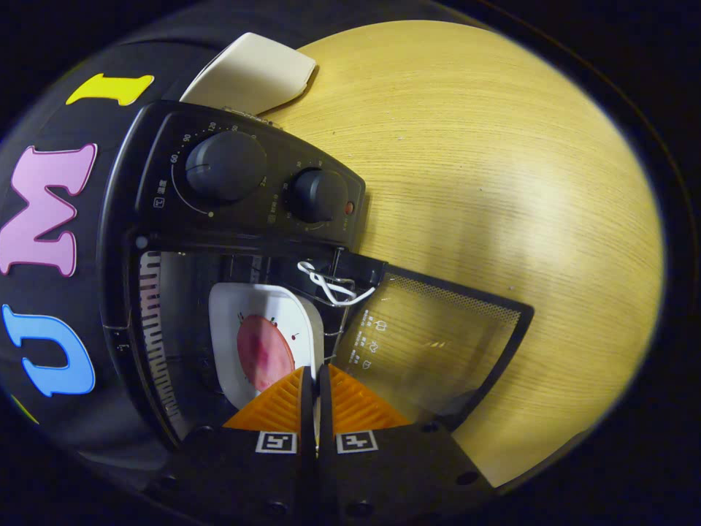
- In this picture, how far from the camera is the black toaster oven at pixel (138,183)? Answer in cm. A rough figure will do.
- roughly 6 cm
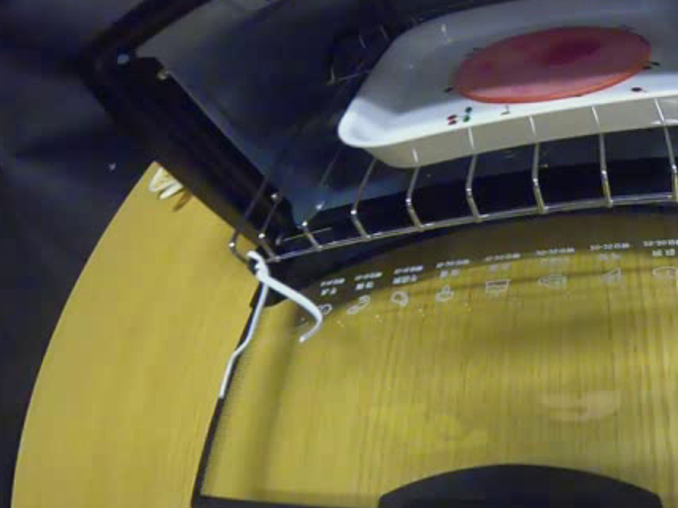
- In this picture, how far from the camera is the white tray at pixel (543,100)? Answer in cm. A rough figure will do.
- roughly 17 cm
